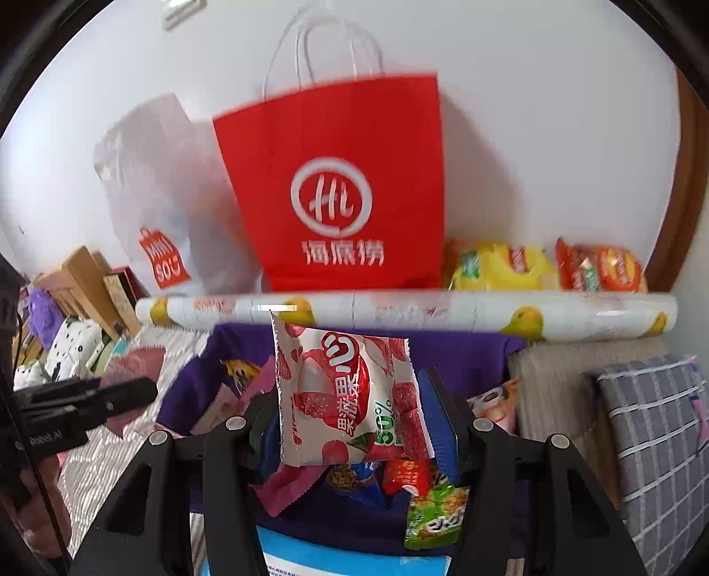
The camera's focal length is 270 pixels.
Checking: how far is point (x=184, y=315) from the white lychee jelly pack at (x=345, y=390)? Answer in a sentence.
The distance is about 33.3 centimeters.
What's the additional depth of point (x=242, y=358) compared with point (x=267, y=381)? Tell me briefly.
9.5 centimeters behind.
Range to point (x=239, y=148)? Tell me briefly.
Maybe 22.9 centimeters.
